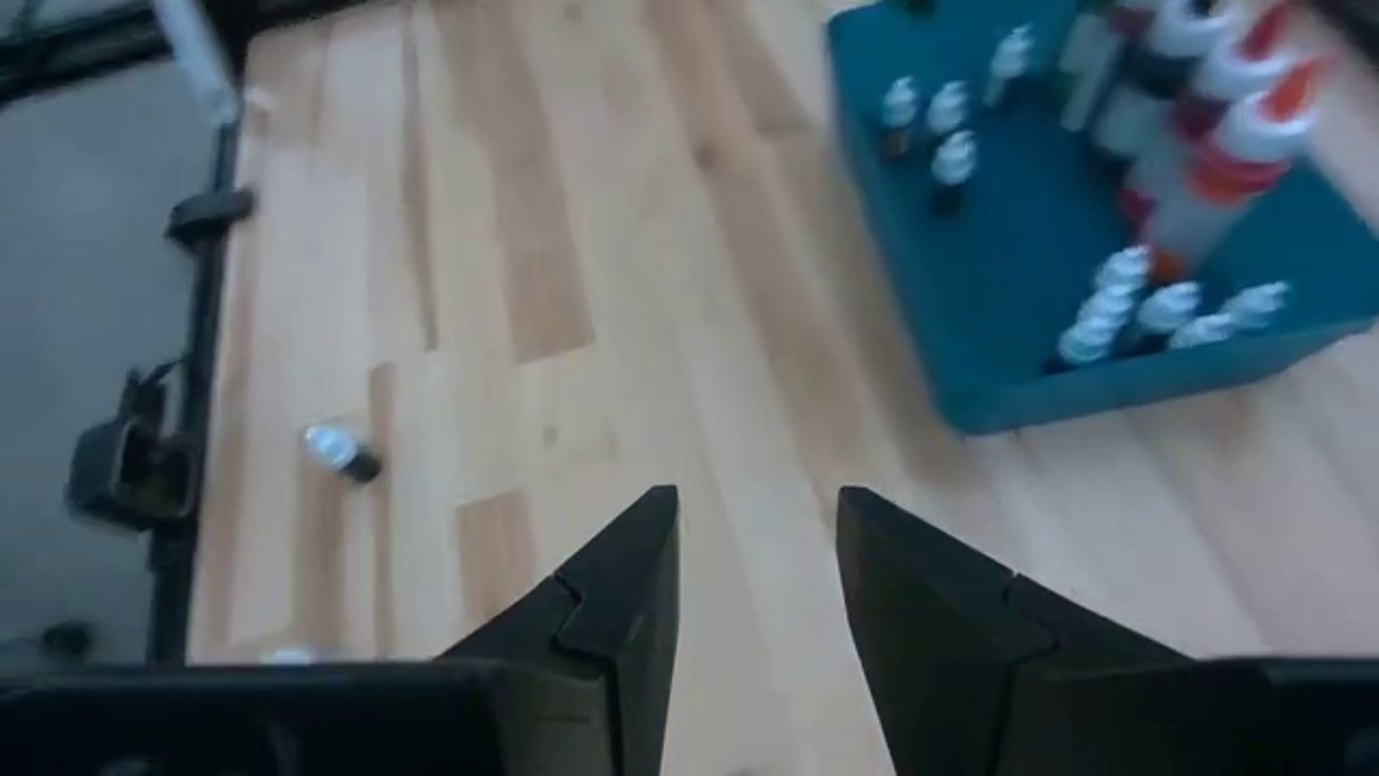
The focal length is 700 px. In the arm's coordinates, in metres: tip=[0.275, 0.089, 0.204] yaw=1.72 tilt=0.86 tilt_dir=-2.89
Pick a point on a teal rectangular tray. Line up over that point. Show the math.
Teal rectangular tray: pixel (987, 268)
Spot straight below the gripper: (778, 677)
Offset right in the image ≈ 0.128 m
Offset up in the image ≈ 0.210 m
Image right, in the arm's axes = (cos(yaw), sin(yaw)) = (cos(1.72), sin(1.72)) = (-0.149, 0.989)
Image up, in the arm's axes = (-sin(yaw), cos(yaw)) = (-0.989, -0.149)
Move = offset right × image right + offset up × image up = 0.128 × (-0.149, 0.989) + 0.210 × (-0.989, -0.149) = (-0.227, 0.095) m
Goal = tip + move = (0.275, 0.089) + (-0.227, 0.095) = (0.048, 0.184) m
Length of the move = √((-0.227)² + 0.095²) = 0.246 m
Already lined up (within 0.02 m)? 0.246 ≥ 0.02, so no
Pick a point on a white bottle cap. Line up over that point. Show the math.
White bottle cap: pixel (332, 445)
Spot straight below the gripper: (778, 677)
Offset right in the image ≈ -0.214 m
Offset up in the image ≈ 0.107 m
Image right, in the arm's axes = (cos(yaw), sin(yaw)) = (cos(1.72), sin(1.72)) = (-0.149, 0.989)
Image up, in the arm's axes = (-sin(yaw), cos(yaw)) = (-0.989, -0.149)
Move = offset right × image right + offset up × image up = -0.214 × (-0.149, 0.989) + 0.107 × (-0.989, -0.149) = (-0.074, -0.228) m
Goal = tip + move = (0.275, 0.089) + (-0.074, -0.228) = (0.201, -0.139) m
Length of the move = √((-0.074)² + (-0.228)²) = 0.240 m
Already lined up (within 0.02 m)? 0.240 ≥ 0.02, so no
